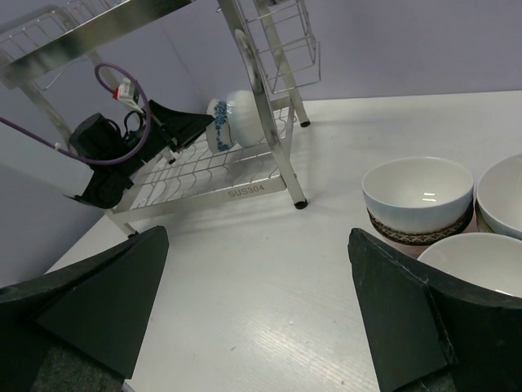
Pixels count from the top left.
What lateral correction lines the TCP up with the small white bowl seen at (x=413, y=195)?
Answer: 184 millimetres right
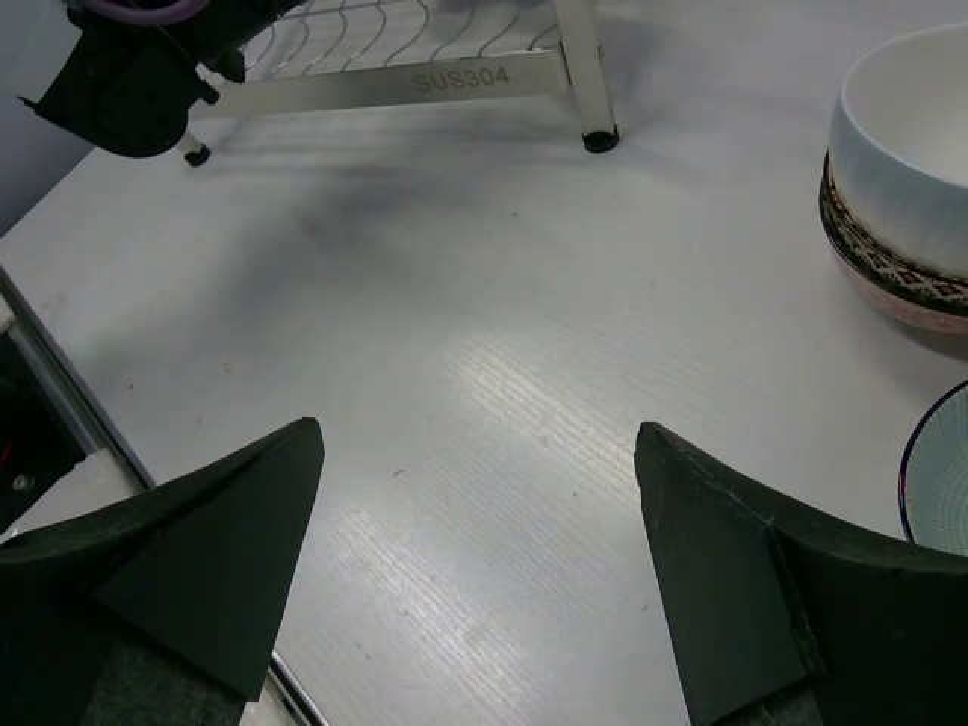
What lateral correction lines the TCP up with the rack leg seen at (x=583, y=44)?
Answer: 52 millimetres right
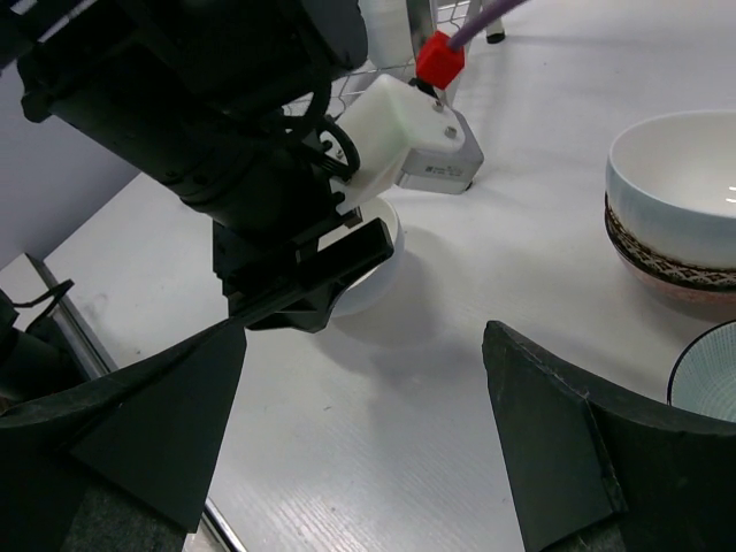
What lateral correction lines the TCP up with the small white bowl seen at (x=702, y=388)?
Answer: 181 millimetres right
